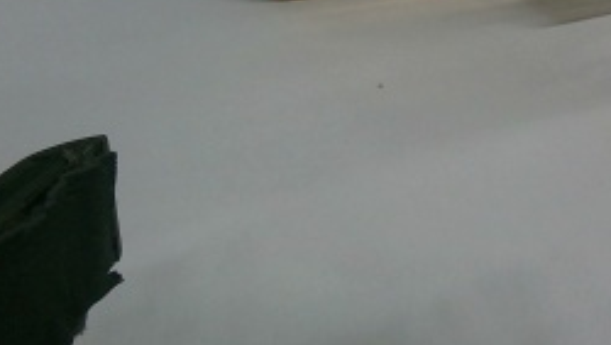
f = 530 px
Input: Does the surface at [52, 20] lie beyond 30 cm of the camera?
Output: No.
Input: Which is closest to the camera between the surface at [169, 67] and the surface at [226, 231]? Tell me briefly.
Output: Going with the surface at [226, 231].
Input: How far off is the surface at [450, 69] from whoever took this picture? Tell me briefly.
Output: 24.6 cm from the camera.
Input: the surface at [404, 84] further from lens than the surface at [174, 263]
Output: Yes.
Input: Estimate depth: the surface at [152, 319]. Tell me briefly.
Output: Looks like 14.8 cm.
